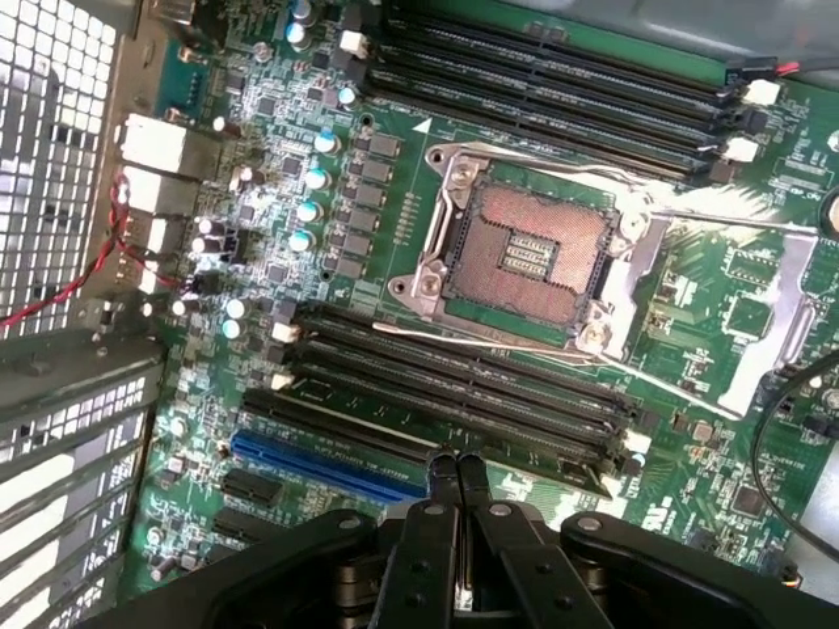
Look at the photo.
Not the length, the width: how wide is the bare CPU socket?
[a] 0.058 meters
[b] 0.013 meters
[c] 0.028 meters
[d] 0.006 meters

a

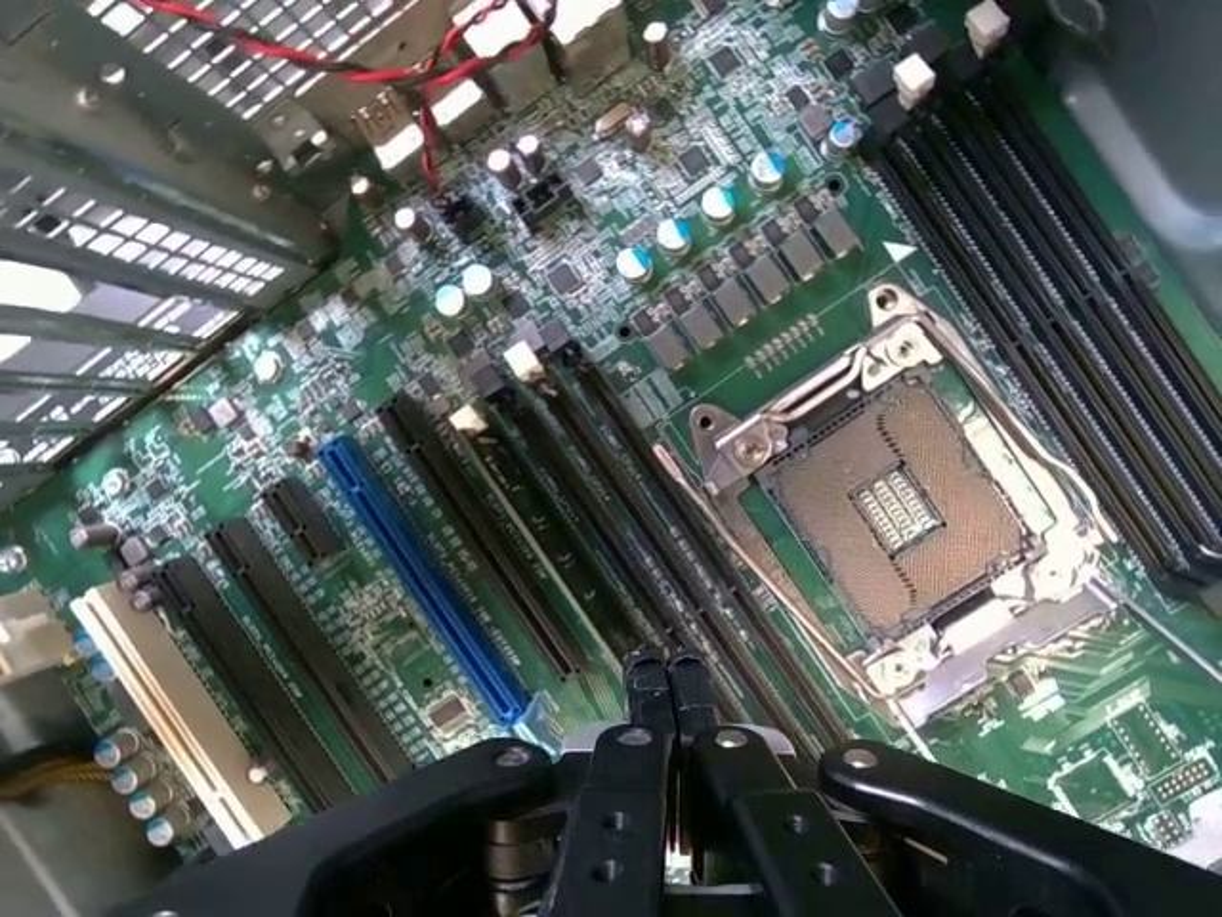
Not the length, the width: how wide is the CPU socket?
[a] 0.133 meters
[b] 0.077 meters
[c] 0.229 meters
[d] 0.397 meters

b

